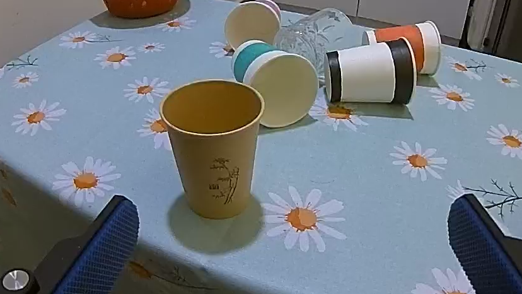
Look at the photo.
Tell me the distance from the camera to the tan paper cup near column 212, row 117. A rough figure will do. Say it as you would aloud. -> twenty-nine centimetres
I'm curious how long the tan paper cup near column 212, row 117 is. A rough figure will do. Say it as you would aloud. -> ten centimetres
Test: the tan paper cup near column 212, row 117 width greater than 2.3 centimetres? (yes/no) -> yes
